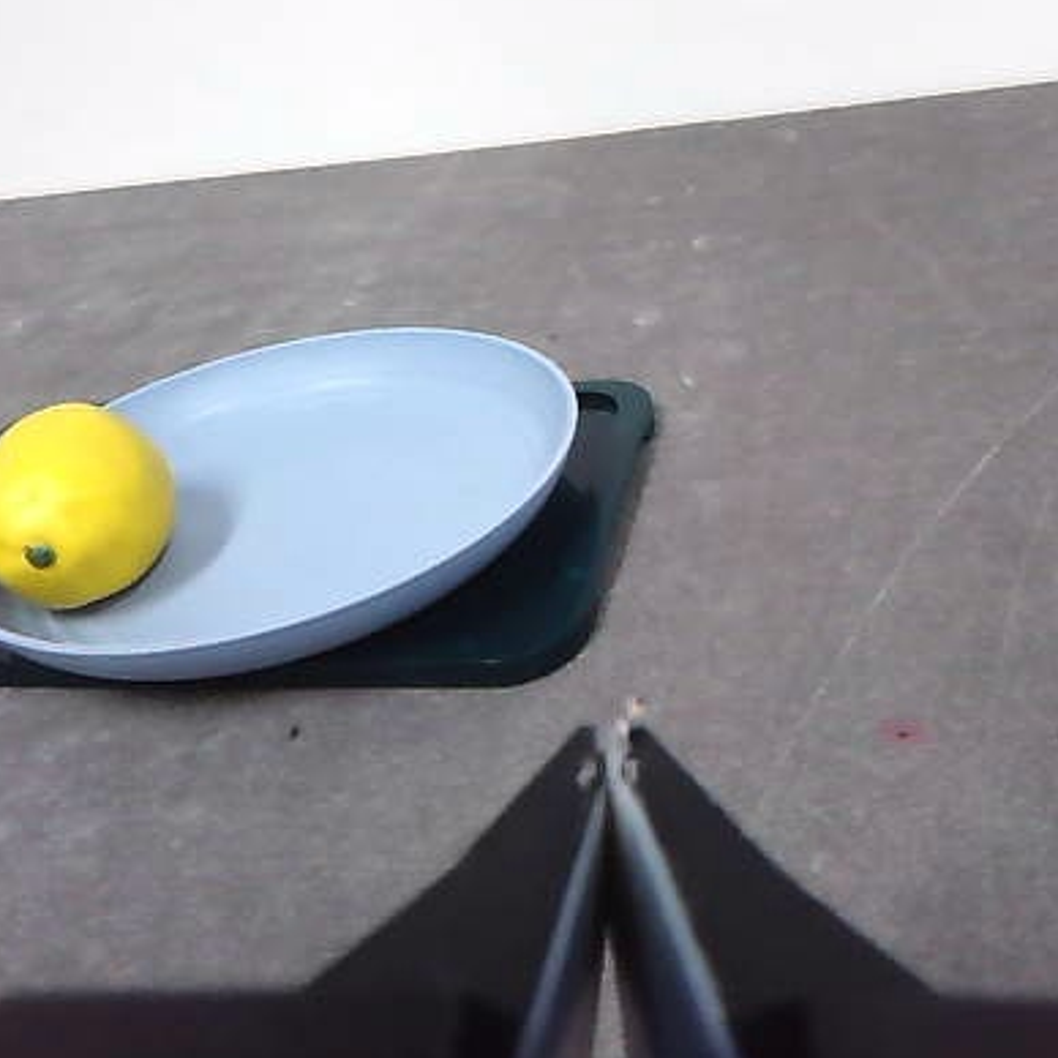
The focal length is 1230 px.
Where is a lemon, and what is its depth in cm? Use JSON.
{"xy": [72, 497], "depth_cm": 35.0}
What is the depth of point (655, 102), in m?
0.746
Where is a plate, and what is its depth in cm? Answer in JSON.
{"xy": [355, 470], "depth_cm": 42.2}
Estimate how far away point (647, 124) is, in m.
0.754
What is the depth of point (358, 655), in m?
0.343
